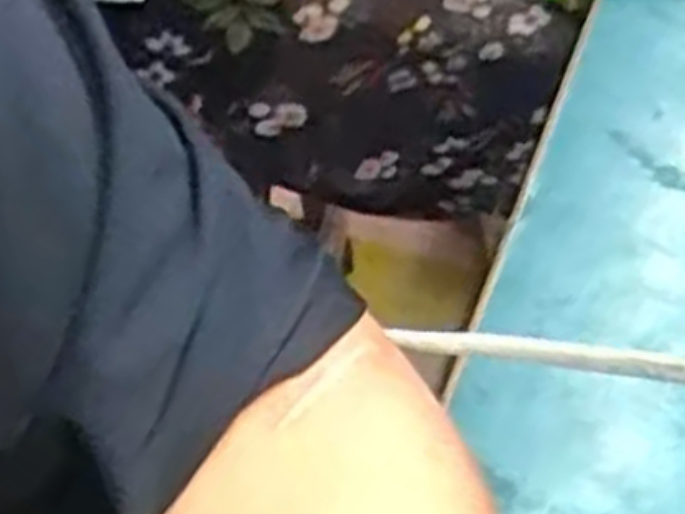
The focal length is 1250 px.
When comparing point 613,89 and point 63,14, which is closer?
point 63,14

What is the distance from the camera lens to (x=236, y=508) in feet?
1.03

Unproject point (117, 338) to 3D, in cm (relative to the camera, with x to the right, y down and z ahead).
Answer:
(-5.2, 1.9, 30.1)

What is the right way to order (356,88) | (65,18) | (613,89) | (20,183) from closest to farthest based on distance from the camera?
(20,183) < (65,18) < (613,89) < (356,88)

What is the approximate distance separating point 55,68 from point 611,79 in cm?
29.0

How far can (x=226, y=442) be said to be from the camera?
32.0 centimetres

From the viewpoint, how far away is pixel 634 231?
18.21 inches

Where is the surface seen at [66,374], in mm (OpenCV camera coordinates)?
(-62, 27, 294)

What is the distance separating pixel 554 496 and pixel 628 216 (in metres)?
0.13

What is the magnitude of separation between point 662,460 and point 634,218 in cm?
10.5

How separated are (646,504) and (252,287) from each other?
15.4cm

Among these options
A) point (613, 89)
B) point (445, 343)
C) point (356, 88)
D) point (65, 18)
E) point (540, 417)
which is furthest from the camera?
point (356, 88)

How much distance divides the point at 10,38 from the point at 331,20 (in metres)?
0.55

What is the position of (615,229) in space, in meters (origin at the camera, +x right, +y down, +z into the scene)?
(0.102, -0.010, 0.463)

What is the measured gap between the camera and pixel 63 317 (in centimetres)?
28.8

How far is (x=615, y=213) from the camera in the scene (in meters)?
0.47

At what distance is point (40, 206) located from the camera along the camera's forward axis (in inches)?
11.01

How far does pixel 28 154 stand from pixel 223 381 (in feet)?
0.26

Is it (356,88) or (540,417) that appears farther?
(356,88)

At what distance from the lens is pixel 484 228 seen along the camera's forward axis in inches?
41.89

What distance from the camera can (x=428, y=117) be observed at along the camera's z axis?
0.88 m

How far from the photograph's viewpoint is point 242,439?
31.9 centimetres
